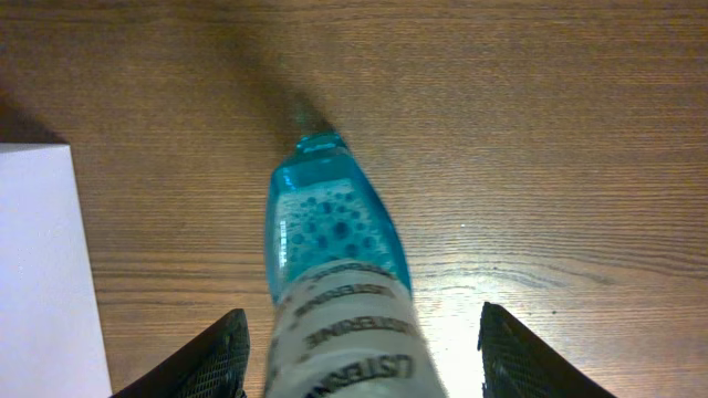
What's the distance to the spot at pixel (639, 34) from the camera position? 0.212 m
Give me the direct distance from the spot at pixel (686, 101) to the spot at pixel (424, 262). 0.192 m
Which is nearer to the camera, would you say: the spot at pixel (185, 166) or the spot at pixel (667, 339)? The spot at pixel (185, 166)
